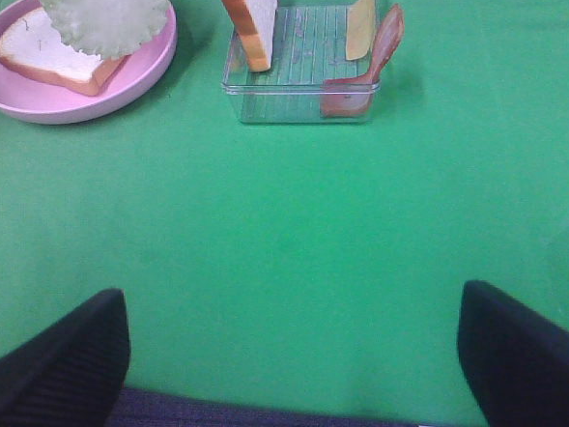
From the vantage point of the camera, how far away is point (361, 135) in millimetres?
416

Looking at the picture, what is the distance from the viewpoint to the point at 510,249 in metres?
0.348

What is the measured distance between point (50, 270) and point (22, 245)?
0.036 meters

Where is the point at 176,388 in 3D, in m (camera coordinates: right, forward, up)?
(-0.070, 0.321, -0.113)

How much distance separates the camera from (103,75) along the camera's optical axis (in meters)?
0.458

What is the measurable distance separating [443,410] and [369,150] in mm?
205

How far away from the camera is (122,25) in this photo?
42.9 centimetres

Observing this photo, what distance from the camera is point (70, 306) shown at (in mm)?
358

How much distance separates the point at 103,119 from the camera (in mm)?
455

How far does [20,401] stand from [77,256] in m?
0.327

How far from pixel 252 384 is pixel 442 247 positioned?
0.540 feet

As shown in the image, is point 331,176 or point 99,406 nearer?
point 99,406

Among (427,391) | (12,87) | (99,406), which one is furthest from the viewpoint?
(12,87)

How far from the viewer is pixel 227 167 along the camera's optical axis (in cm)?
41.2

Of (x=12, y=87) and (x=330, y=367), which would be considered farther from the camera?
(x=12, y=87)

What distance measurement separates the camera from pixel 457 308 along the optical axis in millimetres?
330

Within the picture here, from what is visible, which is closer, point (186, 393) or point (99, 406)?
point (99, 406)

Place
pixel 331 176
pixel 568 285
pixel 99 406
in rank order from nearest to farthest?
pixel 99 406 → pixel 568 285 → pixel 331 176

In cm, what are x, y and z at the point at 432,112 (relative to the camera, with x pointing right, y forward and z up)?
(13.0, 42.3, 8.9)

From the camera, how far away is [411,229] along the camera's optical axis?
0.364 metres

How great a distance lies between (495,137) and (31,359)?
395 millimetres

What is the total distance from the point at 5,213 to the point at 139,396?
0.667 ft

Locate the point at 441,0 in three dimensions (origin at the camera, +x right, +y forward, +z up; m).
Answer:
(0.165, 0.501, 0.224)
